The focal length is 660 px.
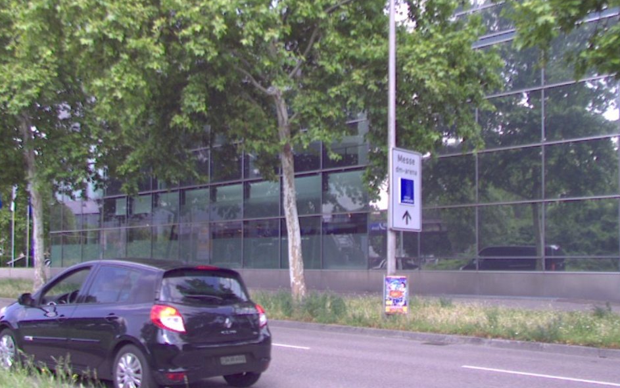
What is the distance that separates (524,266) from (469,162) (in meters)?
10.4

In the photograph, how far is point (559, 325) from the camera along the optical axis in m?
15.1

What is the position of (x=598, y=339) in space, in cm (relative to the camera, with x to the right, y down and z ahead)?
(537, 263, 1210)

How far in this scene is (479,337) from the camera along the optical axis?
514 inches

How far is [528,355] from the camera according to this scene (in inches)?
473

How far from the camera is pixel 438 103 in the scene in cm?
1644

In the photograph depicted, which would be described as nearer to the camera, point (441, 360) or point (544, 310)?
point (441, 360)

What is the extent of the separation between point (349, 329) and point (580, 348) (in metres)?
8.28

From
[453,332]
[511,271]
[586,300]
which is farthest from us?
[511,271]

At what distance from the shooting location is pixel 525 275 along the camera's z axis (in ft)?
76.9

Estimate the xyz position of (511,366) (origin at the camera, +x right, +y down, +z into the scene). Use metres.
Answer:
(3.24, 2.70, 10.43)

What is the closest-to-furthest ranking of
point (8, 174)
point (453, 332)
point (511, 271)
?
point (453, 332) < point (511, 271) < point (8, 174)

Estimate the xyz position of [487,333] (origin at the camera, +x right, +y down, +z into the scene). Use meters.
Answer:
(3.69, 2.81, 13.47)

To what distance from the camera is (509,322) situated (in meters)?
16.1

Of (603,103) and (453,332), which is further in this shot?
(603,103)

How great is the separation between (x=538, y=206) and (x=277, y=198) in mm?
19050

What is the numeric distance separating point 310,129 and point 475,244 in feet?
144

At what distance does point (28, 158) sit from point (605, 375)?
23.6 m

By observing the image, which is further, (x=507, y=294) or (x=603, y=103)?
(x=603, y=103)

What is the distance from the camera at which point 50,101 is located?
67.6 feet

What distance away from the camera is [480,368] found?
1011cm

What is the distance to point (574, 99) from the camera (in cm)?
2791

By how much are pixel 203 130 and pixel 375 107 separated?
528cm
